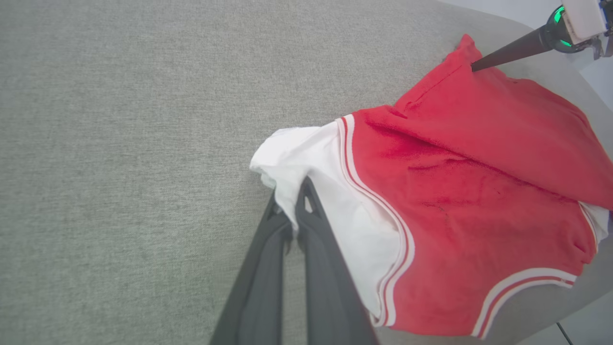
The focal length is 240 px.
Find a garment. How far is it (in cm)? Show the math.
Pixel: (465, 173)
Opposite edges: (396, 103), (508, 297)
Span in the image = sqrt((508 - 396)^2 + (297 - 103)^2) = 224 px
True span: about 20.2 cm
Distance = focal length * true span / span in the image = 240 * 20.2 / 224 = 21.6 cm
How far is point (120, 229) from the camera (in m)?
0.143
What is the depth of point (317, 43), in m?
0.255
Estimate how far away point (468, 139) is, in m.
0.241
